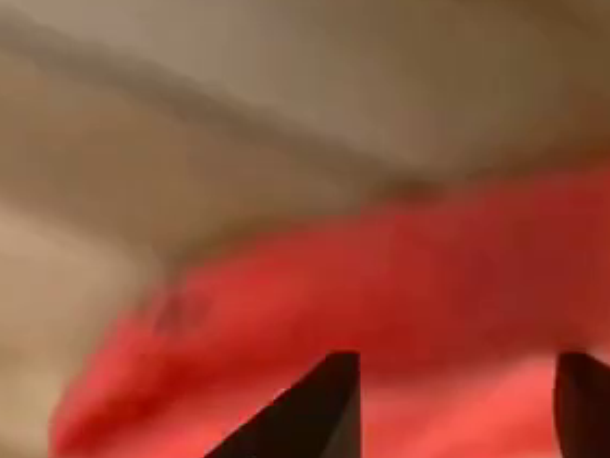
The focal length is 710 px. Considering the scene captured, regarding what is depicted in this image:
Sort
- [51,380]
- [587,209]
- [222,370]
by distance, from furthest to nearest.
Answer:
[51,380] → [222,370] → [587,209]

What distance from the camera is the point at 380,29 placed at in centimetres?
10.6

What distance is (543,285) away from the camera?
0.383 feet

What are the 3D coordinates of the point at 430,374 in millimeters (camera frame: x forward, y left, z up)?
(127, -23, -27)

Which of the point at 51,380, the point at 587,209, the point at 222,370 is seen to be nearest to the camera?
the point at 587,209

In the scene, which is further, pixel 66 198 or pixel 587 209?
pixel 66 198

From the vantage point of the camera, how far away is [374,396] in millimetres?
131

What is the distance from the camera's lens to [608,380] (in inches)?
3.44

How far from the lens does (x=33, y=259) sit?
155 mm

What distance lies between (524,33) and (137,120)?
67mm

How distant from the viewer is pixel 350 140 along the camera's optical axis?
0.118m

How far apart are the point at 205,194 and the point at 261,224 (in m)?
0.011

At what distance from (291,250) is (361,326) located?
0.019m

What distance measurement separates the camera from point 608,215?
109 mm

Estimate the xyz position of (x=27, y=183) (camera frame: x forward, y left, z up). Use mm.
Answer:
(143, 52, 8)

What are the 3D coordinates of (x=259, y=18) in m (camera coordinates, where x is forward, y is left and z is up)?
(0.110, 0.006, 0.032)

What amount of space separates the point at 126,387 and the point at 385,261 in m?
0.058

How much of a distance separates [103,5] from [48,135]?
0.097 ft

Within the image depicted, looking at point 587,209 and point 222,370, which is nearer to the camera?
point 587,209

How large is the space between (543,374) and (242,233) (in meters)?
0.062

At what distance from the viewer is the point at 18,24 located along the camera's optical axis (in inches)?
4.84

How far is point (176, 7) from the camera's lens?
11.3 centimetres
